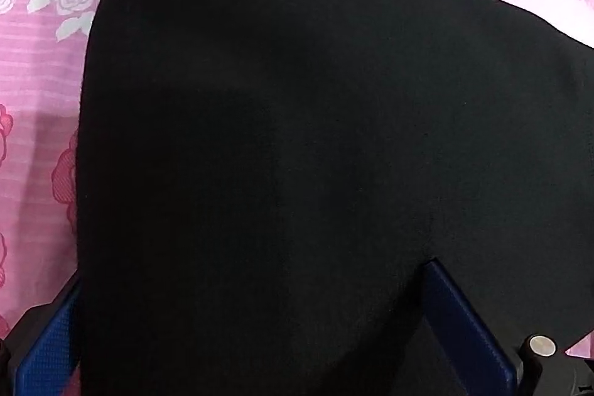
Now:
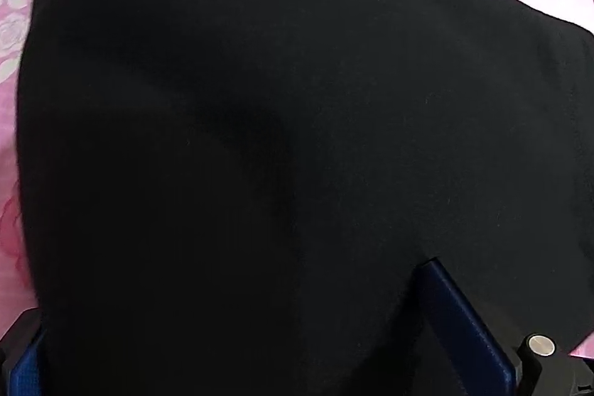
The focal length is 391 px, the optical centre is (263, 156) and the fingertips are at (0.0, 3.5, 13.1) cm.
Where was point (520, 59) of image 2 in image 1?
[546, 80]
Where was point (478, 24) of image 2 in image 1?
[505, 38]
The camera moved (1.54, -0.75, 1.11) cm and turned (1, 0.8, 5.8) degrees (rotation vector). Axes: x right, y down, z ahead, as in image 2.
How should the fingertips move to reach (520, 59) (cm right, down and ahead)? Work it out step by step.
Same point in image 1: (546, 80)
Lens distortion: too large to triangulate
Depth ~ 15.3 cm
Right of the camera ~ 12.3 cm
Down from the camera ~ -4.6 cm
From the fingertips = (right, down, depth) - fingertips = (12.3, -4.6, 15.3) - (0.0, 3.5, 13.1) = (12.3, -8.1, 2.2) cm
Between the fingers? no
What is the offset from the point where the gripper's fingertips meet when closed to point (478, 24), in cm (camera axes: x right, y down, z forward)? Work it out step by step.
Same point in image 1: (505, 38)
Lens distortion: too large to triangulate
Depth ~ 14.8 cm
Right of the camera ~ 9.6 cm
Down from the camera ~ -5.9 cm
From the fingertips = (right, down, depth) - fingertips = (9.6, -5.9, 14.8) - (0.0, 3.5, 13.1) = (9.6, -9.4, 1.7) cm
Between the fingers? no
